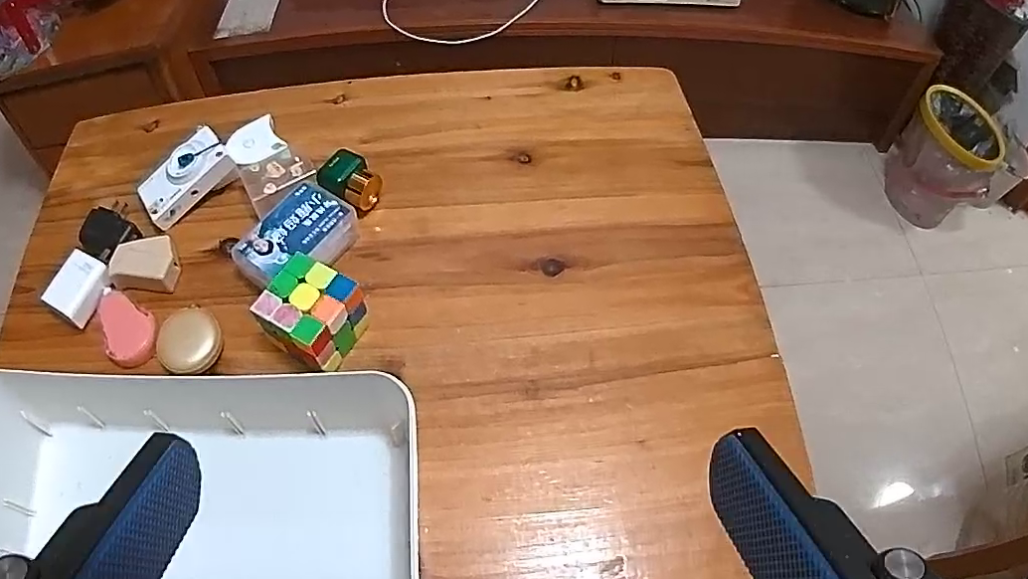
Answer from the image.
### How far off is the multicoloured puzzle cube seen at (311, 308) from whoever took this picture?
15.1 inches

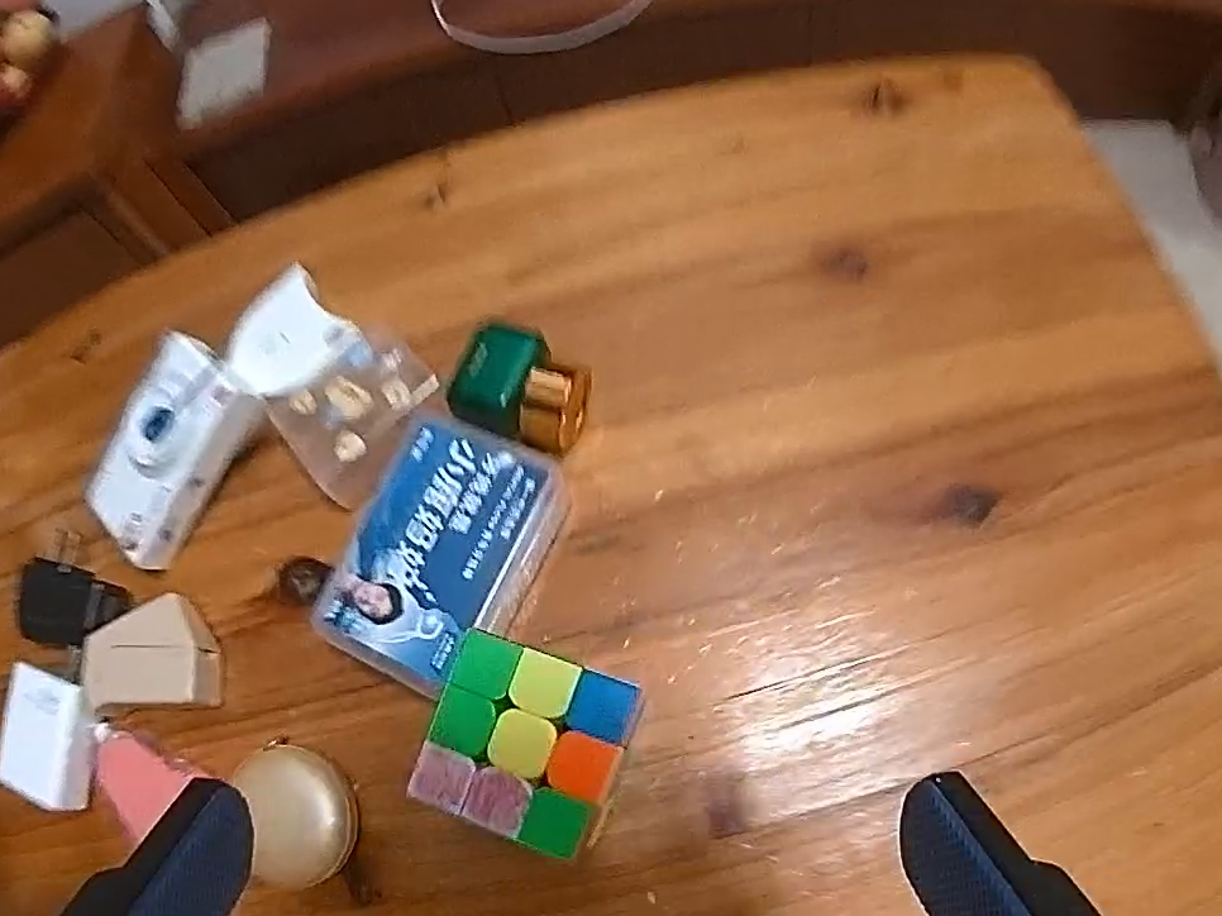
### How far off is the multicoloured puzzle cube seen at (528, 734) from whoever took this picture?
8.4 inches

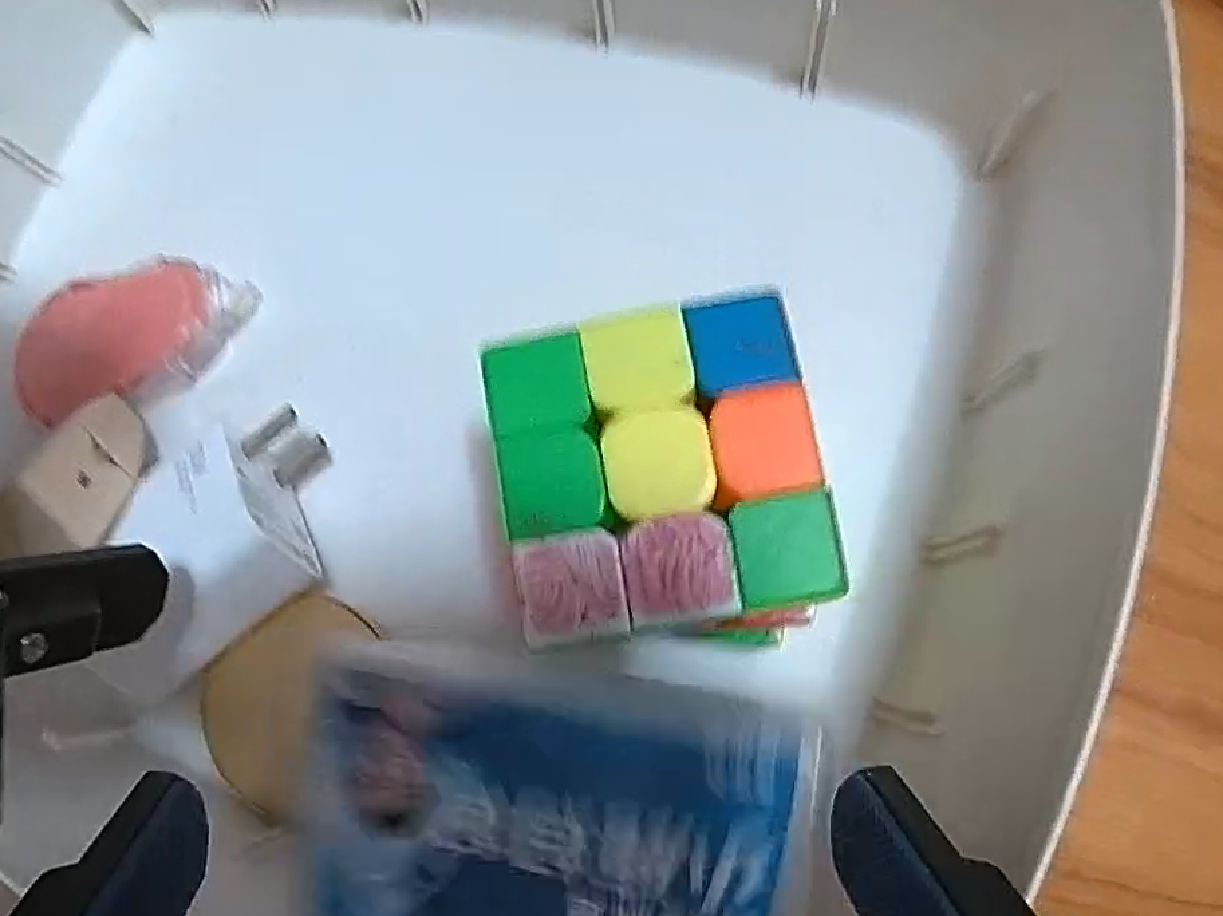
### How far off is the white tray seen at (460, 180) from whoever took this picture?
8.0 inches

